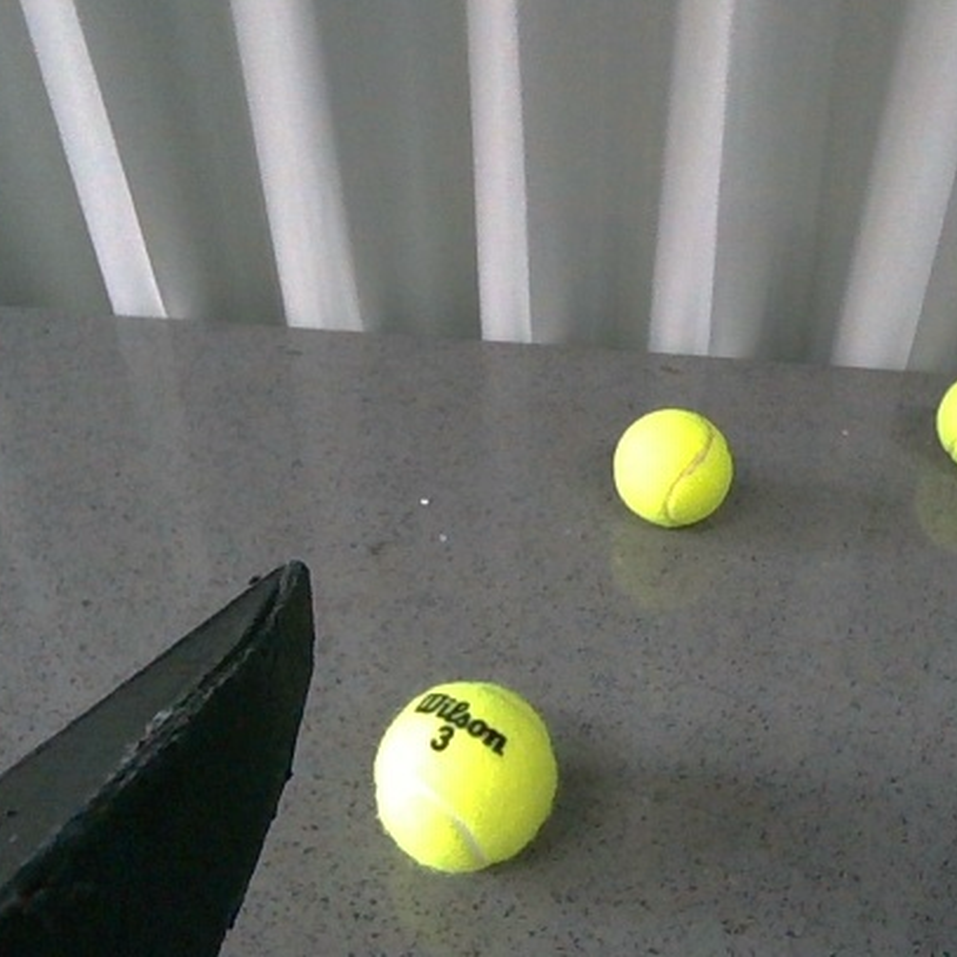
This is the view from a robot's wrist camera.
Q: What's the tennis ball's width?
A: 6.7 centimetres
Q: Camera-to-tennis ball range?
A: 32.9 centimetres
